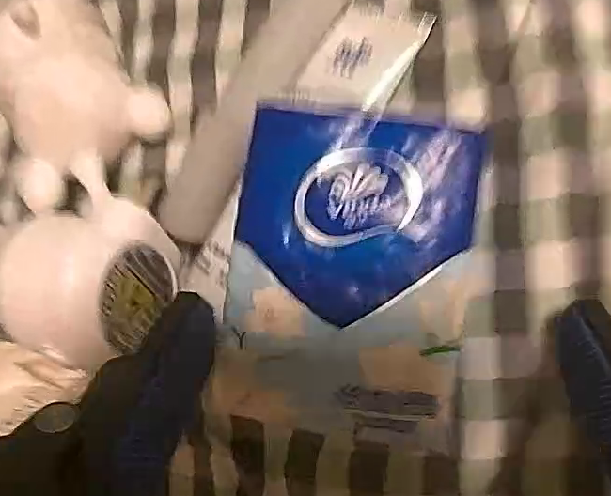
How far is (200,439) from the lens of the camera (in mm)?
156

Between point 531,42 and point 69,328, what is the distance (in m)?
0.132

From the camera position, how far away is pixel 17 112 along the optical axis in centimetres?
16.4

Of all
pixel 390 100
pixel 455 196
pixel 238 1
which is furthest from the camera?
pixel 238 1

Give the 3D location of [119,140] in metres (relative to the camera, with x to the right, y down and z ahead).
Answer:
(-0.059, -0.032, 0.173)

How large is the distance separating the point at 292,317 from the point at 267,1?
3.92 inches

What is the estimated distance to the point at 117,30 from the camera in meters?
0.193

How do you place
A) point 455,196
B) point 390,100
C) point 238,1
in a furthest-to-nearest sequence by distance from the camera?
point 238,1, point 390,100, point 455,196

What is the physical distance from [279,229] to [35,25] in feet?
0.351

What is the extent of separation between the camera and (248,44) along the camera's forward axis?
16.7 centimetres

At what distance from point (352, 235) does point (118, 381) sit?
0.055 m

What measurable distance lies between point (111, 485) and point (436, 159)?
3.44 inches

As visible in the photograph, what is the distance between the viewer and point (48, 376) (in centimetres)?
14.5

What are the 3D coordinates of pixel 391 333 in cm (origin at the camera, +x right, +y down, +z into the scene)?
(1.7, 1.8, 11.7)

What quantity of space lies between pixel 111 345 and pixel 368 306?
0.069m

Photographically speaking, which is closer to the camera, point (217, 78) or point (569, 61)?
point (569, 61)

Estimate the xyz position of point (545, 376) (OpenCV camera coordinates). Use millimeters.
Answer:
(51, 30, 118)

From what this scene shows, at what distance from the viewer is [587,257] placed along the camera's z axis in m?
0.114

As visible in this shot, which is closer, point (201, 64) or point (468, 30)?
point (468, 30)

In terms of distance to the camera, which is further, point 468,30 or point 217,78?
point 217,78

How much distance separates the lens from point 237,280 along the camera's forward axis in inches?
4.87

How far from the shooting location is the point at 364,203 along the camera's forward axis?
0.118 metres

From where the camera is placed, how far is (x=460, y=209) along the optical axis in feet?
0.383
